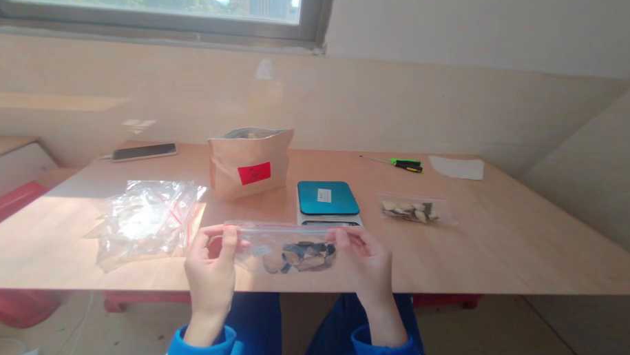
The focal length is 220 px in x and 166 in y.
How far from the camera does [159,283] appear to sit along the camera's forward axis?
0.352 m

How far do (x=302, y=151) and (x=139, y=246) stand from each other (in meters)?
0.519

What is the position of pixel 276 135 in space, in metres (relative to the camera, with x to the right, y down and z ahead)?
(-0.073, -0.105, 0.396)

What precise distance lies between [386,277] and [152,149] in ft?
2.350

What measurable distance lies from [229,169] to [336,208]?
250 mm

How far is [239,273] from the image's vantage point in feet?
1.243

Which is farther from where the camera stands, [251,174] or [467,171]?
[467,171]

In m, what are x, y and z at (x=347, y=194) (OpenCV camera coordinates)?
(0.073, 0.048, 0.538)

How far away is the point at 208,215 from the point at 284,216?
0.166 meters

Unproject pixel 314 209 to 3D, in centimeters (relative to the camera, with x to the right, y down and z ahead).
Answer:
(-0.5, 8.6, 48.7)

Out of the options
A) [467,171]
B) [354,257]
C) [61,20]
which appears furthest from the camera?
[467,171]

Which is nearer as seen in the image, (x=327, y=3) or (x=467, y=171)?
(x=327, y=3)

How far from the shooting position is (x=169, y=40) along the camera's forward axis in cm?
43.5

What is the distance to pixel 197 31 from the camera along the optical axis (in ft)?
1.433

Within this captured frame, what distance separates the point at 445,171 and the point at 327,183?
40.8 centimetres

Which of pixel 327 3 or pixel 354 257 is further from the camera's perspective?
pixel 327 3

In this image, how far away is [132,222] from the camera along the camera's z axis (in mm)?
392

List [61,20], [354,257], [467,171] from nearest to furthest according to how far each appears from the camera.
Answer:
[354,257]
[61,20]
[467,171]

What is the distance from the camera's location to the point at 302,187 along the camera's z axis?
539 mm

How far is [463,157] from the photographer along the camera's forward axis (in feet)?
2.637

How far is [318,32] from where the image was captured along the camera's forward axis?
1.536 feet

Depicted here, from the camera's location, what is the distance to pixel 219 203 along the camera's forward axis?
499mm

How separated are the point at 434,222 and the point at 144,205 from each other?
60.0cm
